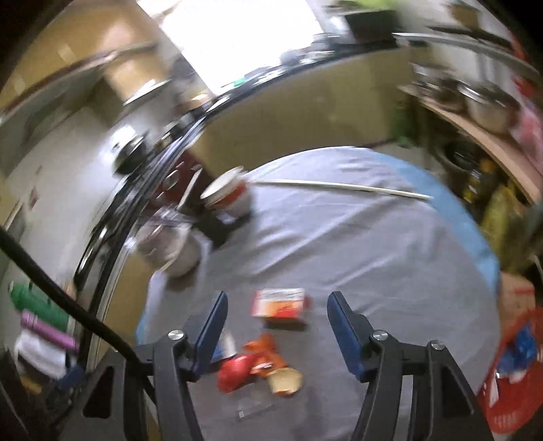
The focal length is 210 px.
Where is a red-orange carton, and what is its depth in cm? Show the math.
Position in the image: (279, 301)
Opposite edges: (278, 319), (279, 288)
Span in the image = sqrt((279 - 278)^2 + (319 - 288)^2) = 31 px
Actual span ≈ 4.9 cm
Distance = focal length * actual span / span in the image = 210 * 4.9 / 31 = 33.2 cm
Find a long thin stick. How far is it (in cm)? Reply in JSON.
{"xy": [339, 186], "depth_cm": 45.8}
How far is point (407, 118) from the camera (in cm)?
103.6
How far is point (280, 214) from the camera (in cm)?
50.0
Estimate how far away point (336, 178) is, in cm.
47.9
